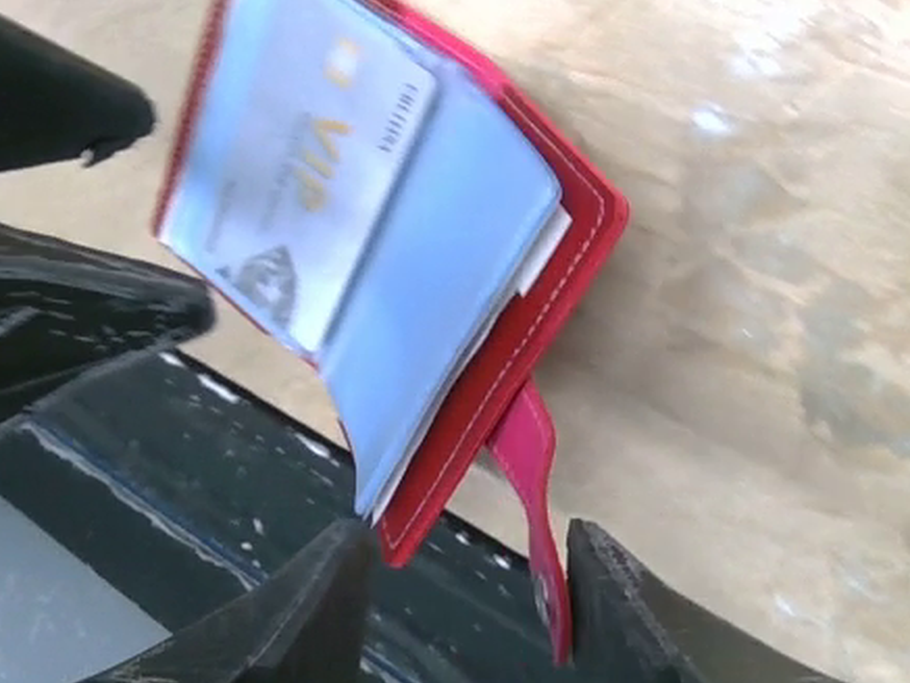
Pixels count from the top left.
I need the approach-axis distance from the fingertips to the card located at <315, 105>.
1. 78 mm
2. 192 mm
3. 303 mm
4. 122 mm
4. 122 mm
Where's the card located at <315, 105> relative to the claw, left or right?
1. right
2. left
2. left
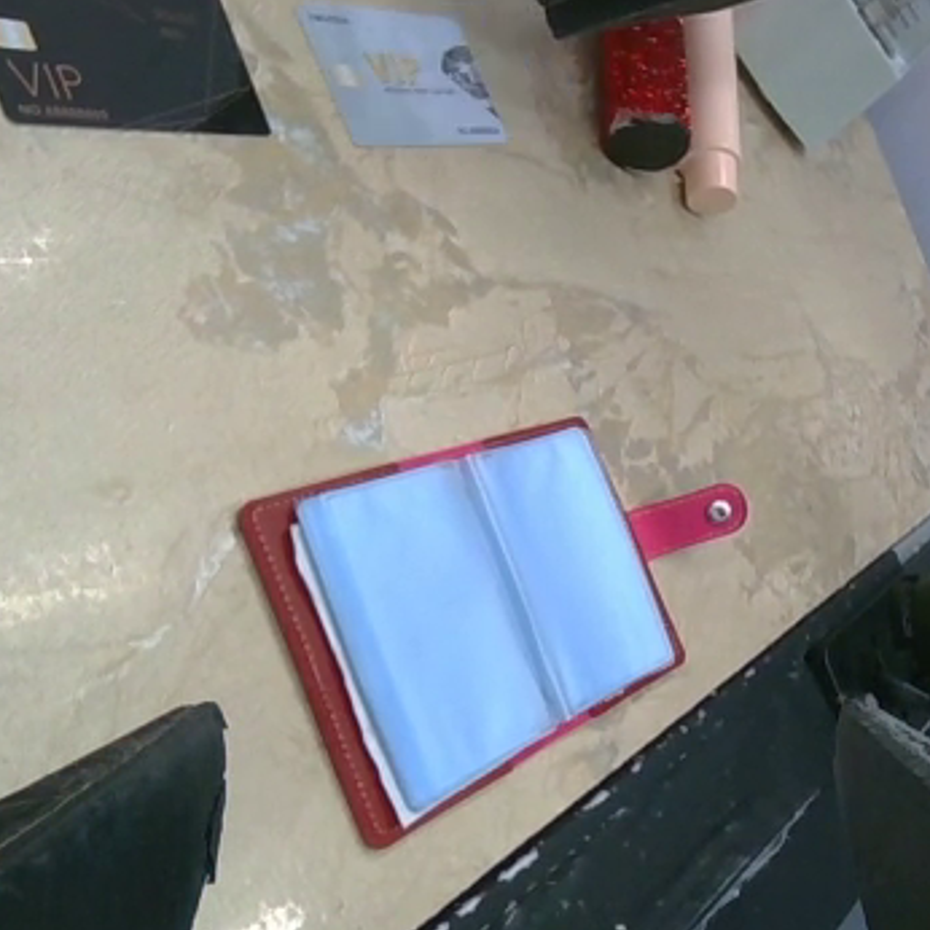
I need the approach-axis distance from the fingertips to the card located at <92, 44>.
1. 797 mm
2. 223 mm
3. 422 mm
2. 223 mm
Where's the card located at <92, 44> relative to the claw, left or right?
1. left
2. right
1. left
